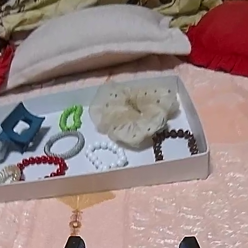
- Determine whether the cream scrunchie @ column 134, row 110 is positioned farther from the camera than the white tray @ column 77, row 187. Yes or no?
- Yes
- From where this photo was taken, how far away is the spot at pixel column 29, row 193?
- It's 314 mm away.
- I'm wondering how far the spot at pixel column 29, row 193 is from the white tray @ column 77, row 187.
- Somewhere around 59 mm.
